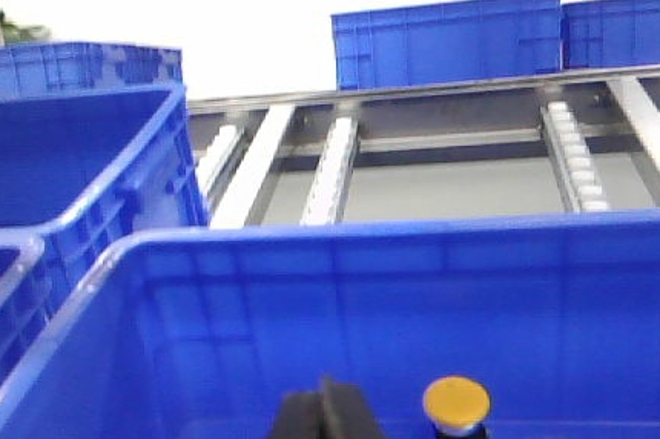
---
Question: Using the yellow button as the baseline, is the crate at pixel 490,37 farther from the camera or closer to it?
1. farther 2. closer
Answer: 1

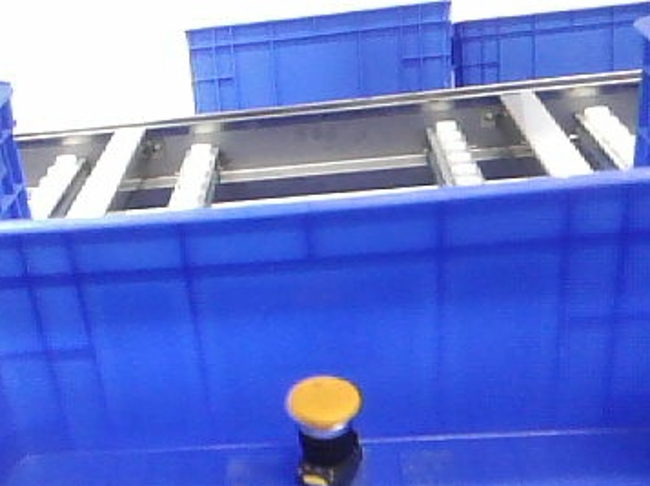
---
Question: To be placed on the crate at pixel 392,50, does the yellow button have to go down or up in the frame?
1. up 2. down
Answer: 1

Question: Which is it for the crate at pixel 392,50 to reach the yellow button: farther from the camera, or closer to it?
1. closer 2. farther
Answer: 1

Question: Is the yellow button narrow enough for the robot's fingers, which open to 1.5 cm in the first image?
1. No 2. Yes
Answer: 1

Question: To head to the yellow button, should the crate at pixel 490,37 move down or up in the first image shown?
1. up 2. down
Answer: 2

